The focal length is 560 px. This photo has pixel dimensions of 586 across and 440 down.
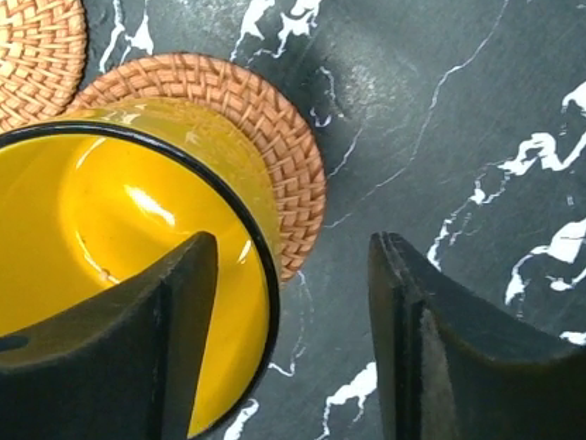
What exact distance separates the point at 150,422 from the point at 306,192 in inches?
5.36

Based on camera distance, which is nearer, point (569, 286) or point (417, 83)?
point (417, 83)

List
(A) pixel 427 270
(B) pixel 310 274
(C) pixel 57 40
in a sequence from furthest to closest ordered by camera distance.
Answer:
(B) pixel 310 274, (C) pixel 57 40, (A) pixel 427 270

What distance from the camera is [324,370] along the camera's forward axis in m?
0.248

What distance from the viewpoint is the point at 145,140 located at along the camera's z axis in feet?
0.403

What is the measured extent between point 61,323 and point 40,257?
0.104m

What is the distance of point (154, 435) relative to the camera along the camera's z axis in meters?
0.092

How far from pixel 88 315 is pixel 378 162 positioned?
0.490ft

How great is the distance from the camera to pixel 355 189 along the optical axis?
0.727 ft

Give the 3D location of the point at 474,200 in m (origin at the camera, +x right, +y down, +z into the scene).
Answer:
(0.074, -0.008, 0.224)

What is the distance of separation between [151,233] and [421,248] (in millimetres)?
109

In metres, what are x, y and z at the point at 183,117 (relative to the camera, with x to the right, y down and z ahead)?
(-0.031, -0.029, 0.158)

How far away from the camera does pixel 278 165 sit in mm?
211

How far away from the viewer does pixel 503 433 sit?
0.183 feet

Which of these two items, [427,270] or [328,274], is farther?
[328,274]

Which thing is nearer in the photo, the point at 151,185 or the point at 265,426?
the point at 151,185

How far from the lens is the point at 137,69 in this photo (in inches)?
7.88

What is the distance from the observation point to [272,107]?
0.205 metres

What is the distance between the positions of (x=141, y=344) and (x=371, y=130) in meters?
0.150

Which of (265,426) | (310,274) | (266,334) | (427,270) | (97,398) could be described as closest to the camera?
(97,398)

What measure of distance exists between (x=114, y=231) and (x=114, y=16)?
0.079 meters

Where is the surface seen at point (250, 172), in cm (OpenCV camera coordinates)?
(-1.2, -1.4, 15.9)

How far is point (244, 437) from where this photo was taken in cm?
25.8
